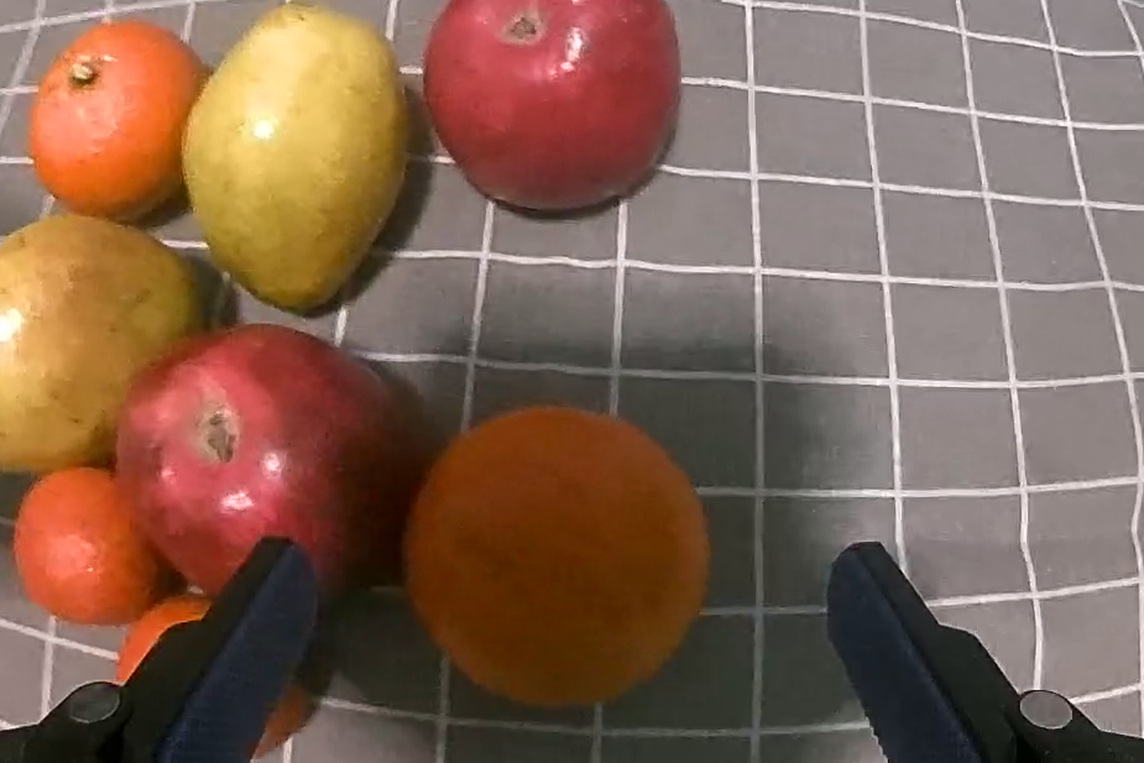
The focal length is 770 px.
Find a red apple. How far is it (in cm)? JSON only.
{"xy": [550, 63], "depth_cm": 17.4}
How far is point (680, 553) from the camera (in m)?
0.150
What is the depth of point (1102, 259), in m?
0.208
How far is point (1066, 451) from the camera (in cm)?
19.0
